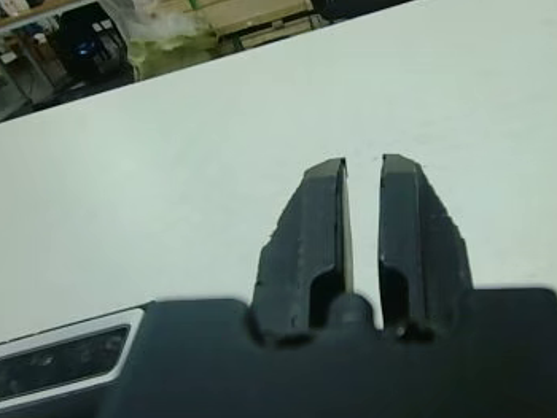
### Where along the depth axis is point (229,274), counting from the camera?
11.6in

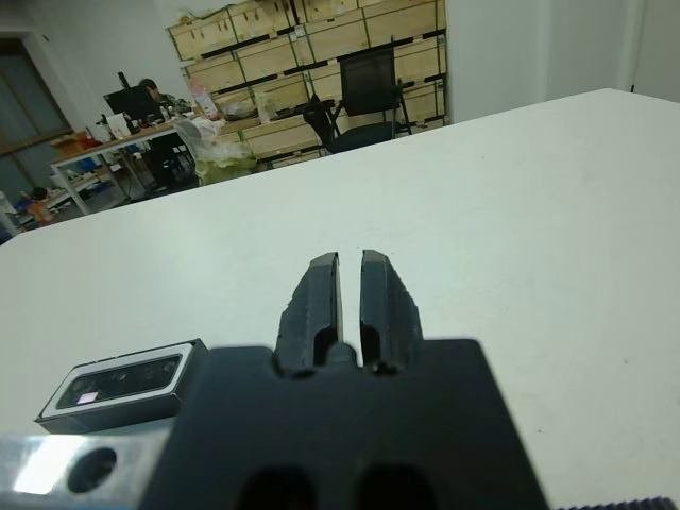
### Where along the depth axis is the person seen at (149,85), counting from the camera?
143.9in

